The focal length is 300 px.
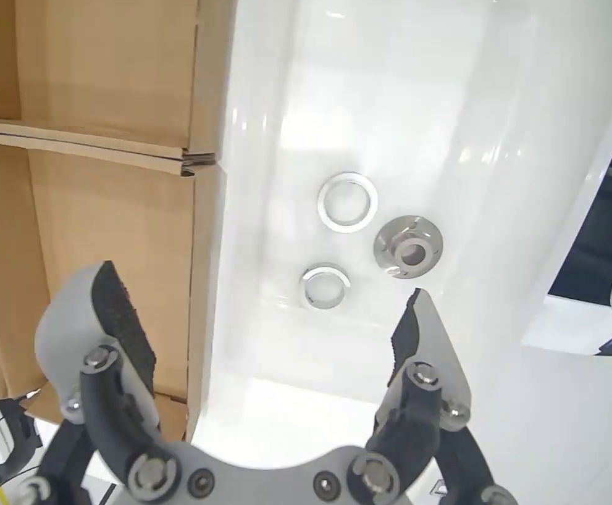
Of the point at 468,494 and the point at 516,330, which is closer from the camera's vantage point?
the point at 468,494

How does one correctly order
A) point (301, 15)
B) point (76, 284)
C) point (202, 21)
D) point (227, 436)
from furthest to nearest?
point (227, 436) > point (301, 15) > point (202, 21) > point (76, 284)

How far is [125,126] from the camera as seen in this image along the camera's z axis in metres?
0.252

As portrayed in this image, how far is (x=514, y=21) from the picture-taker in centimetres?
22.5

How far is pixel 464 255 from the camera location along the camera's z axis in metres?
0.281

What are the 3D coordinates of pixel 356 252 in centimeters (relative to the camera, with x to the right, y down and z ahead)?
(4.6, 0.1, 28.1)

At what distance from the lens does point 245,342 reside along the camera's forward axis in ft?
1.033

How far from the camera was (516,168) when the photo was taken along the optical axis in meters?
0.256

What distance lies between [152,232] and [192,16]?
0.184 metres

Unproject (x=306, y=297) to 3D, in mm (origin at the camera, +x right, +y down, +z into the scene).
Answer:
(0, 43, 283)

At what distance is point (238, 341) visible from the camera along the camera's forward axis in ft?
1.032

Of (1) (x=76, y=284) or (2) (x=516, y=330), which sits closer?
(1) (x=76, y=284)

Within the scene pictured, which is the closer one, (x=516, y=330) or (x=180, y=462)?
(x=180, y=462)

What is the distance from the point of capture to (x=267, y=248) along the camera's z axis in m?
0.282

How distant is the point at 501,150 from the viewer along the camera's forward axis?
0.253 meters

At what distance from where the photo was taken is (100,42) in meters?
0.233

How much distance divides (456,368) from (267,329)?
0.783 ft

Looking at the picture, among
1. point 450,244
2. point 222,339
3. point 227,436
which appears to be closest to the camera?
point 450,244

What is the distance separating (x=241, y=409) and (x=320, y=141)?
31.3 centimetres

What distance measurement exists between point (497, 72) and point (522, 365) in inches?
47.87

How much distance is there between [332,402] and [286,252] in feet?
0.624

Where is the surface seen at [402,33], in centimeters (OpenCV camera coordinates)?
(6.9, -15.7, 22.8)

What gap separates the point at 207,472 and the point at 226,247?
0.237 meters
